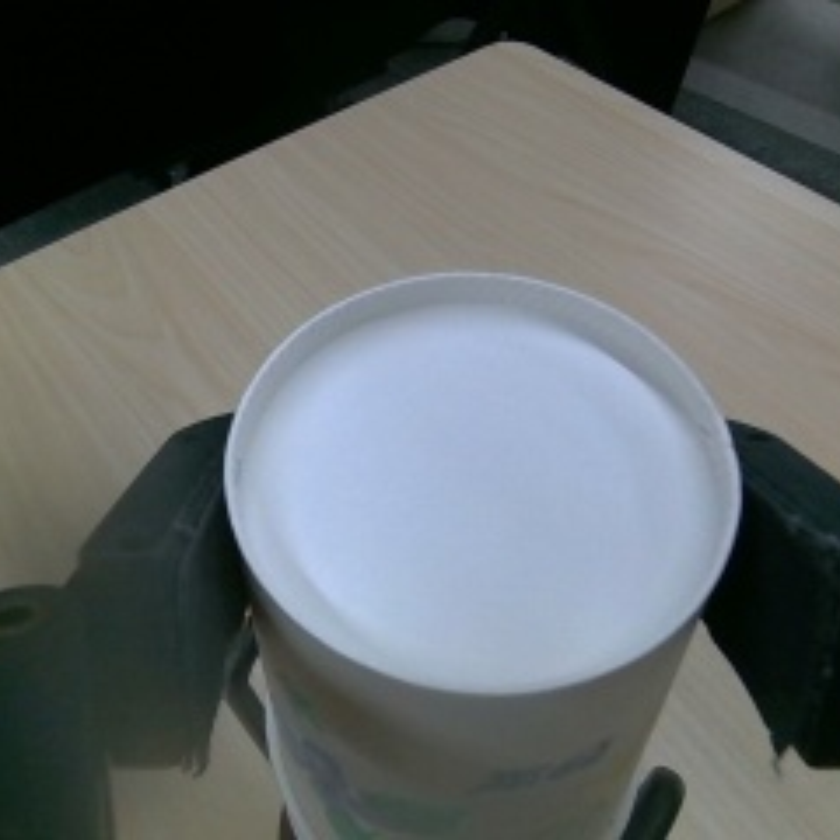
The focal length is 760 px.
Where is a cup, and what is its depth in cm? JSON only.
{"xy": [481, 463], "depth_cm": 8.3}
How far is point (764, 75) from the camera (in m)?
1.68
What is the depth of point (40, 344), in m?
0.40
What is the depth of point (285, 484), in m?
0.08
